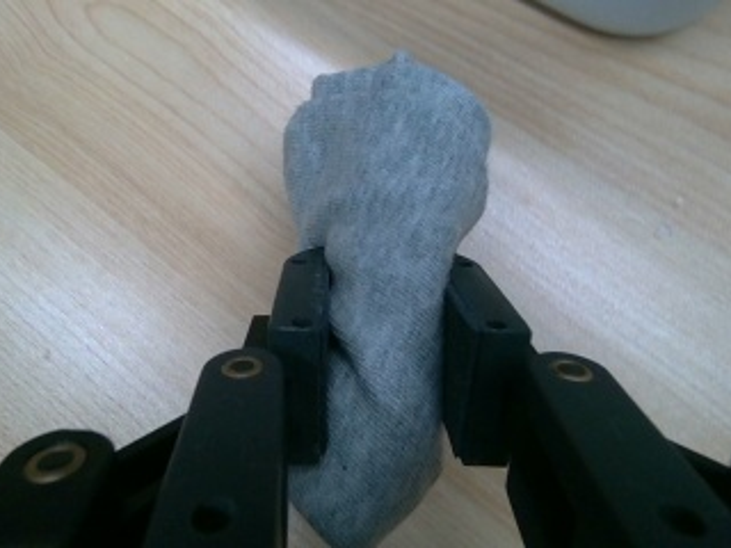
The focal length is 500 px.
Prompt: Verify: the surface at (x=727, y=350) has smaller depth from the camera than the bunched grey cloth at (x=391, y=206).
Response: No

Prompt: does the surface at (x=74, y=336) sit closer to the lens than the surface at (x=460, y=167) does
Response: No

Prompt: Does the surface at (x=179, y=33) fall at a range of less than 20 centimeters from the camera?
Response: Yes

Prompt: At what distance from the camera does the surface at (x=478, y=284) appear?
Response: 8.8 centimeters

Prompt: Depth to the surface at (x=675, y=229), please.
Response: 14.0 centimeters

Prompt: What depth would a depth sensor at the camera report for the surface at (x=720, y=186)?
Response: 14.3 centimeters

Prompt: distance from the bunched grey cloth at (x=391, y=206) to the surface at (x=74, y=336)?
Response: 10.1 centimeters

